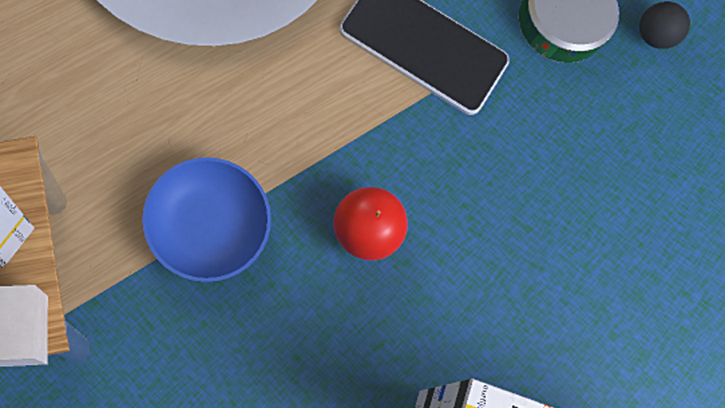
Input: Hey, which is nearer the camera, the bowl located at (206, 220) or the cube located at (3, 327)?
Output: cube
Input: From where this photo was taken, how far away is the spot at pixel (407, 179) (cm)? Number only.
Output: 78.3
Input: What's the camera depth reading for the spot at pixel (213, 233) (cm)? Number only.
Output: 73.6
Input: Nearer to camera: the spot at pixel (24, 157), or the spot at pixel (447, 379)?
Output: spot at pixel (24, 157)
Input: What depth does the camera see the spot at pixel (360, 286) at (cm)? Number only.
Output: 75.1
